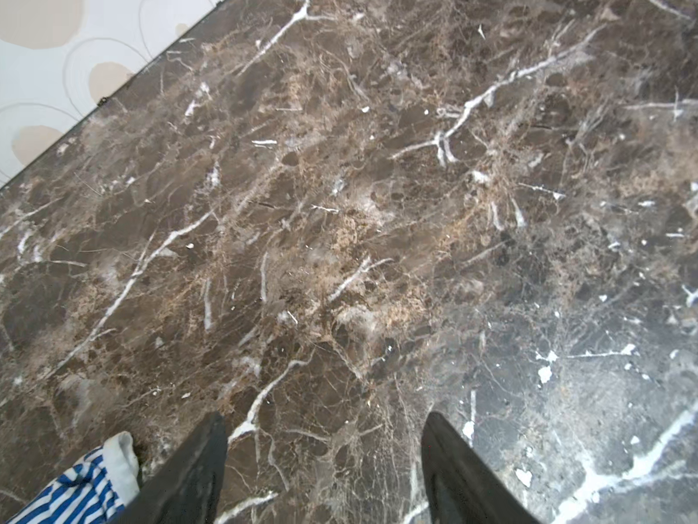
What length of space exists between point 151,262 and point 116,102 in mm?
203

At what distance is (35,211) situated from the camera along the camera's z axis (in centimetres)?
28.5

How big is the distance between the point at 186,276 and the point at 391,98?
24.9 centimetres

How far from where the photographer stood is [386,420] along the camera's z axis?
0.212 m

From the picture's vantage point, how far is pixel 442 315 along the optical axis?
9.04 inches

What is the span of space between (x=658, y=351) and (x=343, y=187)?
247mm

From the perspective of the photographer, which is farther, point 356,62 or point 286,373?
point 356,62

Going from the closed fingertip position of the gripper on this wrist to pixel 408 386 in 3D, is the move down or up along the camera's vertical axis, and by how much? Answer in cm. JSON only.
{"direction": "down", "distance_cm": 3.4}

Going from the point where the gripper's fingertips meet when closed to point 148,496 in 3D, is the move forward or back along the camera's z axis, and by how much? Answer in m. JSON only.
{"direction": "back", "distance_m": 0.036}

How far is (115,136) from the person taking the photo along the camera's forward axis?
0.995 feet

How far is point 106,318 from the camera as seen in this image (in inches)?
9.71

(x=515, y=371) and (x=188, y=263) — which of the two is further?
(x=188, y=263)

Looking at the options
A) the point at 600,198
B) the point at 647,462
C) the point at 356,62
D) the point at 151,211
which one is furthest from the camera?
the point at 356,62

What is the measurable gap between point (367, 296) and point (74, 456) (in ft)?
0.875

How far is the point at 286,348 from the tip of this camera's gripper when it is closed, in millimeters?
142

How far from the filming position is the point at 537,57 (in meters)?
0.287

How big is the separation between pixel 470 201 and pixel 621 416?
16.6 centimetres

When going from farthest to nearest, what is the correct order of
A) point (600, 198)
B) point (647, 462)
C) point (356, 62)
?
point (356, 62), point (600, 198), point (647, 462)

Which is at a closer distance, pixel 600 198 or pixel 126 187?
pixel 600 198

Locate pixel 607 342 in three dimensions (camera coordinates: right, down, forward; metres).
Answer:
(0.176, 0.052, 0.218)

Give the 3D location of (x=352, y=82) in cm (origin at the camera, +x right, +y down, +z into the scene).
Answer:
(0.2, -17.0, 29.7)

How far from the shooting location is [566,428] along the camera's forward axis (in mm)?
205

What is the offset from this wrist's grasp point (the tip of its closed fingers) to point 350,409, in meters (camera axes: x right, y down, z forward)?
(0.009, 0.051, 0.120)

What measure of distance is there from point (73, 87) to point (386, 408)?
471mm

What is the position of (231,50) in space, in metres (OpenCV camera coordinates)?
(-0.135, -0.226, 0.324)

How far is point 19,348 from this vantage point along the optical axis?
0.802 ft

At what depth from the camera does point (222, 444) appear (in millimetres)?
91
